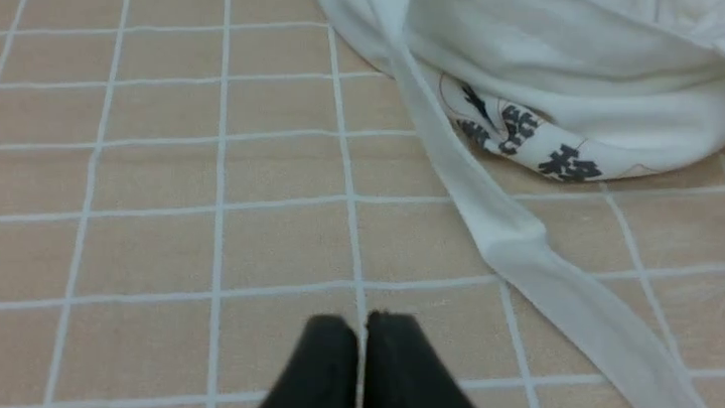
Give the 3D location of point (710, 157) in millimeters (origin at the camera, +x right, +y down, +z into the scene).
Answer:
(132, -18, 349)

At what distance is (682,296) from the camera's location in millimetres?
303

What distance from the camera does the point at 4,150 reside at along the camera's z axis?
34.4 centimetres

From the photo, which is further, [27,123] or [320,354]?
[27,123]

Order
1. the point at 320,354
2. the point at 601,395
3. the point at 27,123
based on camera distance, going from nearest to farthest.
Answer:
1. the point at 320,354
2. the point at 601,395
3. the point at 27,123

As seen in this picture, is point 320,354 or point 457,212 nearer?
point 320,354

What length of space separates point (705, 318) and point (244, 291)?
14.8cm

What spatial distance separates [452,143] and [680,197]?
10.5 centimetres

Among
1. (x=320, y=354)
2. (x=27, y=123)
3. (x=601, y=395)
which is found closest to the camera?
(x=320, y=354)

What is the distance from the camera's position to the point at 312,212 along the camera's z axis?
0.324 metres

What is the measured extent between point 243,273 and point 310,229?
3.0 centimetres

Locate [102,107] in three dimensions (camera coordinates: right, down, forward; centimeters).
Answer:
(-10.5, -3.9, 36.4)

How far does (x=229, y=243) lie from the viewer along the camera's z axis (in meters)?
0.314

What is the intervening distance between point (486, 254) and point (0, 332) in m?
0.156

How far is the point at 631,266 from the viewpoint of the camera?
1.021 ft

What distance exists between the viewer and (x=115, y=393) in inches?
10.69

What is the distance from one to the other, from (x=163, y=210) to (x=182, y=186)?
0.042 feet

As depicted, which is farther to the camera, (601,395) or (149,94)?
(149,94)

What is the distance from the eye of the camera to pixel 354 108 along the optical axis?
36.7 centimetres

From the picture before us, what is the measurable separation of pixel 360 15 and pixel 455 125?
6.2 centimetres

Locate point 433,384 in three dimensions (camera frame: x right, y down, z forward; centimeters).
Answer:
(0.7, 1.9, 9.6)

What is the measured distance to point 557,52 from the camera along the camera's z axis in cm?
30.8

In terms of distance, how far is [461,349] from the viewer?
0.938 feet
